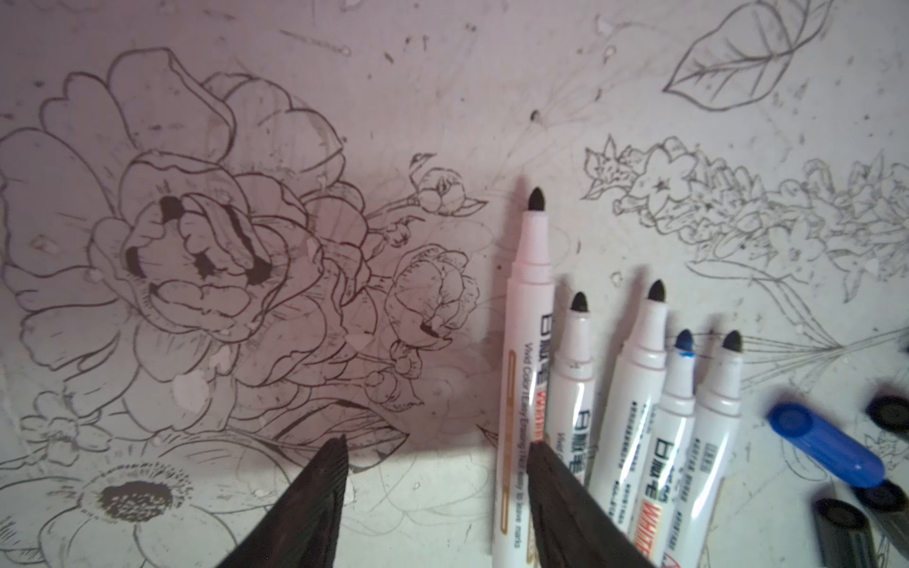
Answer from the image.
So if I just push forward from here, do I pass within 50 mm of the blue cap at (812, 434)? No
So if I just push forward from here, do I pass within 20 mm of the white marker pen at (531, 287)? No
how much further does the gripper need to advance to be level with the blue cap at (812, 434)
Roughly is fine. 11 mm
